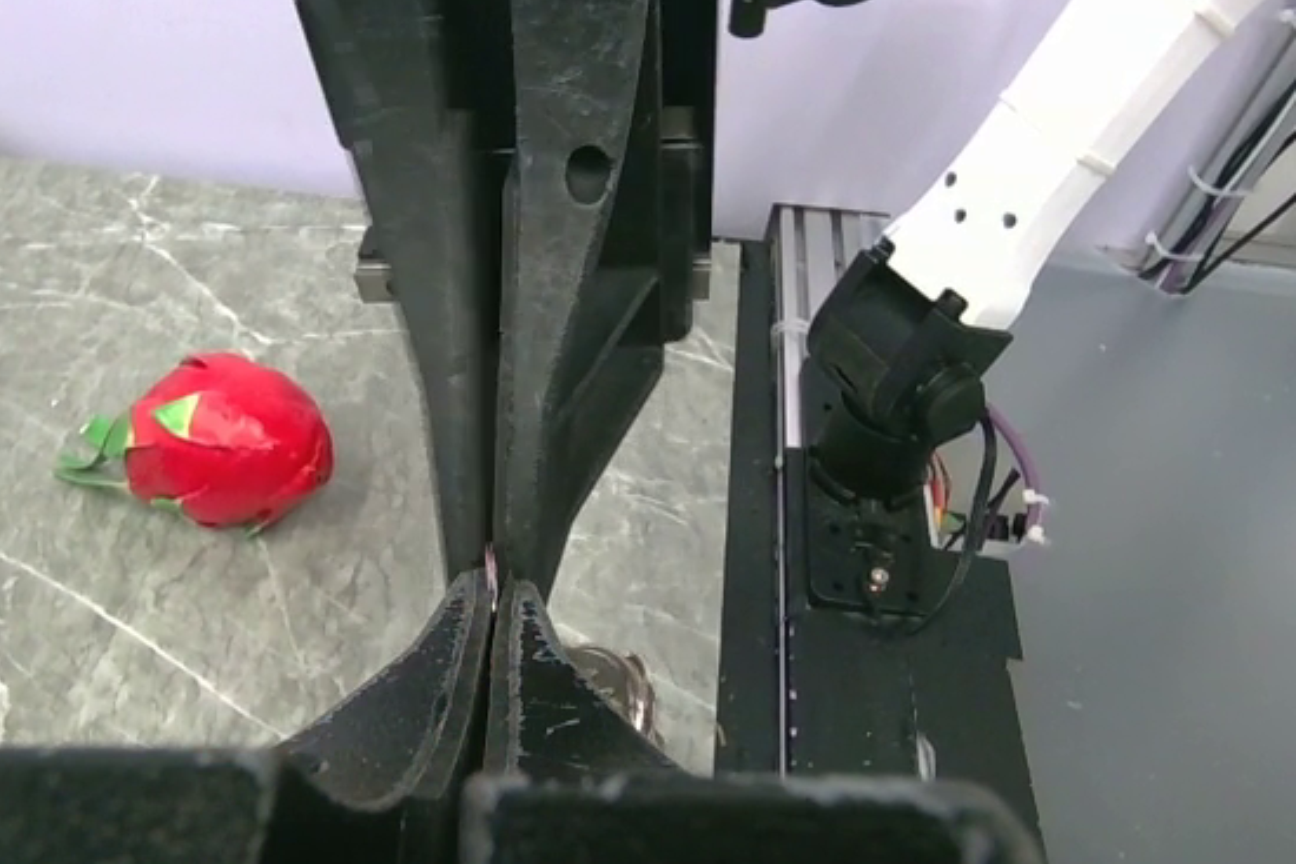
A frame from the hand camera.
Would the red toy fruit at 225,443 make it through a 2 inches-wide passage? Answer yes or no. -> No
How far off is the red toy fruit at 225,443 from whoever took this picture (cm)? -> 46.3
